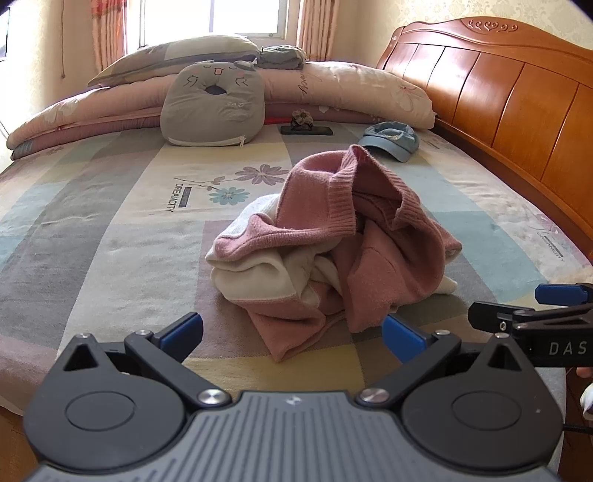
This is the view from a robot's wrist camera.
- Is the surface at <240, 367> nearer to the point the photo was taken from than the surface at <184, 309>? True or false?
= true
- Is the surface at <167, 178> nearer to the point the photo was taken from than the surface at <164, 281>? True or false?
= false
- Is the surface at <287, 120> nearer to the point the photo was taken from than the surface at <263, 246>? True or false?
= false
